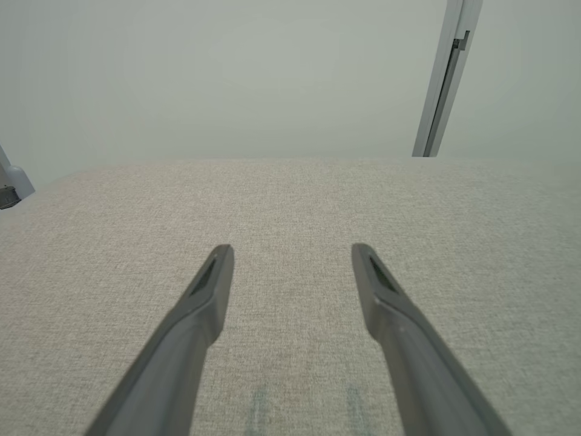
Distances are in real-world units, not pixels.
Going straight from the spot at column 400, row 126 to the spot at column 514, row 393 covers 62.8cm.
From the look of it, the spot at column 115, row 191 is 34.7cm from the camera.
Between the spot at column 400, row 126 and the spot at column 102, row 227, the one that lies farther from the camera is the spot at column 400, row 126.
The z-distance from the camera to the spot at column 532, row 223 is 26.0cm.
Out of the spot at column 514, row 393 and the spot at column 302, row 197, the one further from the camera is the spot at column 302, row 197.
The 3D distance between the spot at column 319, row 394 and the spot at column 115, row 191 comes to 31.7cm.
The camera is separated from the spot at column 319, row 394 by 15.0cm.
